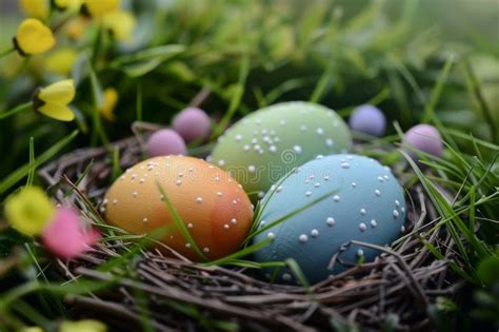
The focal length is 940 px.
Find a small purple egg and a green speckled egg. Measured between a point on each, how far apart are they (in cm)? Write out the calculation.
Small purple egg: at (165, 143), depth ≈ 39.6 cm
Green speckled egg: at (279, 142), depth ≈ 37.7 cm
Difference in the image plane ≈ 4.7 cm
Depth difference = 39.6 − 37.7 = 1.9 cm
Total distance = √(difference in the image plane² + depth difference²) = √(4.7² + 1.9²) = 5.1 cm
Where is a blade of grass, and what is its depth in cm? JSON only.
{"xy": [235, 96], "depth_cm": 43.0}
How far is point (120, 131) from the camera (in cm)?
46.5
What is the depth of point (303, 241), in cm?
33.0
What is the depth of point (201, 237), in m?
0.34
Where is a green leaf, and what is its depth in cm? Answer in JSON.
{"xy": [180, 223], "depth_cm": 32.5}
